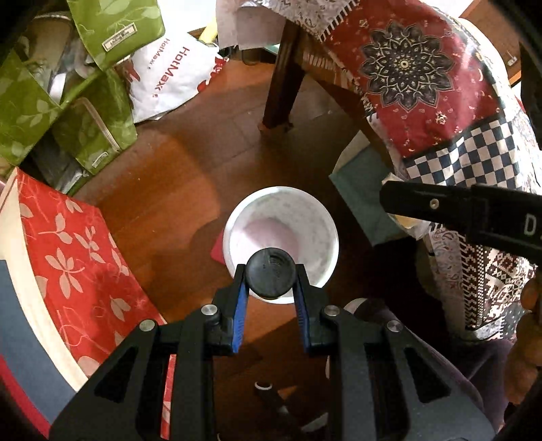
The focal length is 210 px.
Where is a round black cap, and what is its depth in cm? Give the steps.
Pixel: (270, 277)
Opposite edges: (260, 249), (280, 296)
Size in pixels = √((280 - 260)² + (296 - 249)²) = 51 px
True size ≈ 2.8 cm
Distance = focal length × true size / size in pixels = 210 × 2.8 / 51 = 11.5 cm
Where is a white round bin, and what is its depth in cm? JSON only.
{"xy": [281, 234], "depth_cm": 47.6}
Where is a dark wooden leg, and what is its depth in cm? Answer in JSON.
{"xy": [285, 75], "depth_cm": 35.1}
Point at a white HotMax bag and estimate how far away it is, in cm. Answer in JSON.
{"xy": [169, 75], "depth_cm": 42.3}
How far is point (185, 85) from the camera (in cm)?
48.9
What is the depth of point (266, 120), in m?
0.535
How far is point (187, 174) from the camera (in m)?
0.508
